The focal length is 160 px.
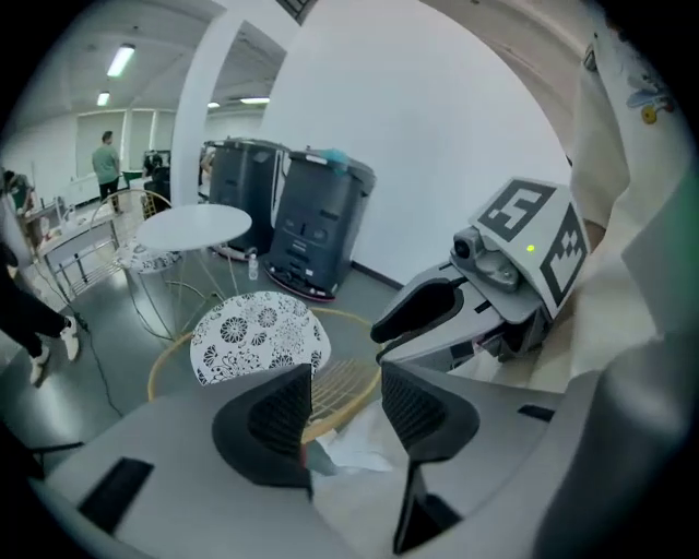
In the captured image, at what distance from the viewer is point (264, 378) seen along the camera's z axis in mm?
68

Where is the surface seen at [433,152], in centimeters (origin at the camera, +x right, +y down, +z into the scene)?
(68.5, -106.6, 107.3)

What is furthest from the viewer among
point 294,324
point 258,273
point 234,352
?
point 258,273

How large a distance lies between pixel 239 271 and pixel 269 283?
31.5 cm

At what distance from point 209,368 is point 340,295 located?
1.164 metres

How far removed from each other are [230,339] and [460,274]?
22.45 inches

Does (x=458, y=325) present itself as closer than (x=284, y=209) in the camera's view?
Yes

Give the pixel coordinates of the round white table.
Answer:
(194,227)

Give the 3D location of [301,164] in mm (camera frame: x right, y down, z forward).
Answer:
(-293, -712, 860)

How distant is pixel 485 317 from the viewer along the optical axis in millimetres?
93

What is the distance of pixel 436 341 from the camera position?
10.7cm

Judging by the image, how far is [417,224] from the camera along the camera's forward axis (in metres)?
1.386

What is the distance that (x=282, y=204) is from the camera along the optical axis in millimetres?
1029

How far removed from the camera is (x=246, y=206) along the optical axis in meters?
1.110

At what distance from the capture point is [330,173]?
846 mm

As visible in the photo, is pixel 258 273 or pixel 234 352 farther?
pixel 258 273

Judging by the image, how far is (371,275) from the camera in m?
1.753

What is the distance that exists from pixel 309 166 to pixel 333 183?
0.187 m
